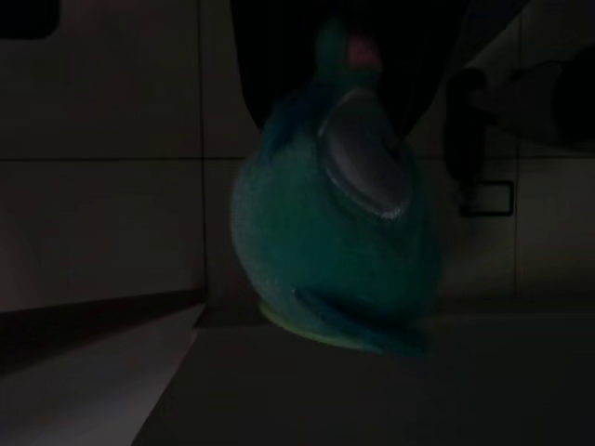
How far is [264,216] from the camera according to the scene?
0.07 m

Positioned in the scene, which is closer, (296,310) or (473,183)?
(296,310)

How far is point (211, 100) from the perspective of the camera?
62.3 centimetres

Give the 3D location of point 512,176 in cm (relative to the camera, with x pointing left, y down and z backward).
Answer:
(-39.6, -9.8, -67.5)

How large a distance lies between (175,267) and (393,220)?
629mm

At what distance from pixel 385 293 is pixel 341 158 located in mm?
26

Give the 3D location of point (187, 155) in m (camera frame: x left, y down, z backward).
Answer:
(0.189, -0.126, -0.630)

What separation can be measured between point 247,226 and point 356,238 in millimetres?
21

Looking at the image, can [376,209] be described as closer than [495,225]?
Yes

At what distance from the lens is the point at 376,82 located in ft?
0.23

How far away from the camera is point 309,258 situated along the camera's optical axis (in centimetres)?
6.8

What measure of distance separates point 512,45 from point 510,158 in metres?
0.20

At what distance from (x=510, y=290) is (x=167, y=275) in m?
0.64

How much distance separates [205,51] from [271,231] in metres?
0.64

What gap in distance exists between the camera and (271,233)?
0.229 feet

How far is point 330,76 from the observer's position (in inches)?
2.69

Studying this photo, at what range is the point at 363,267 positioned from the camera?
6.7cm

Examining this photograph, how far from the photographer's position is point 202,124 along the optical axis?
0.63 meters

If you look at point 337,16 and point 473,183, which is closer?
point 337,16

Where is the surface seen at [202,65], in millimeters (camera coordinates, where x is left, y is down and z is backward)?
(160, -275, -615)

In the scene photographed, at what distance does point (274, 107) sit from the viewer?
7.0 cm
